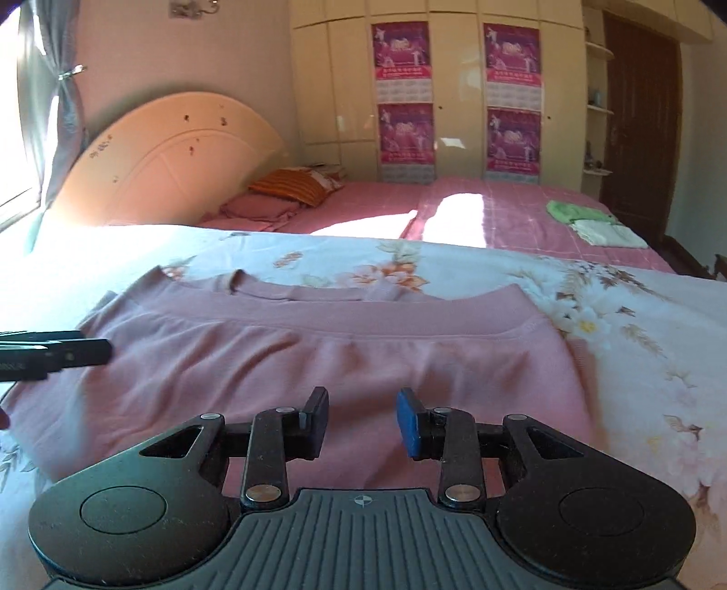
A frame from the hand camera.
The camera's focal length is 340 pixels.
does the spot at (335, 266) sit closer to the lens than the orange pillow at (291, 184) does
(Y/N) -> Y
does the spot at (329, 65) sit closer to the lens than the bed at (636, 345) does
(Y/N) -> N
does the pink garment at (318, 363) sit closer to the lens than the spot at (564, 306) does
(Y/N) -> Y
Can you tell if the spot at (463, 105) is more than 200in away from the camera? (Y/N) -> N
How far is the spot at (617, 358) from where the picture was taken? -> Around 21.8cm.
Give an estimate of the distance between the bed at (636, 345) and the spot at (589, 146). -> Around 272.8cm.
